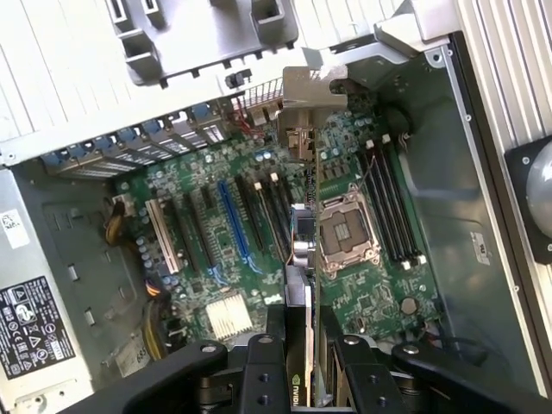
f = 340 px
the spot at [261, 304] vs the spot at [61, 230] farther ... spot at [261, 304]
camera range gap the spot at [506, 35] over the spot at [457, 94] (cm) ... 17.0
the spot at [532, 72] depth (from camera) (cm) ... 42.7
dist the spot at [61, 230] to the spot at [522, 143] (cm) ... 52.4
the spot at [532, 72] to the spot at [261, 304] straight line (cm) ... 44.5
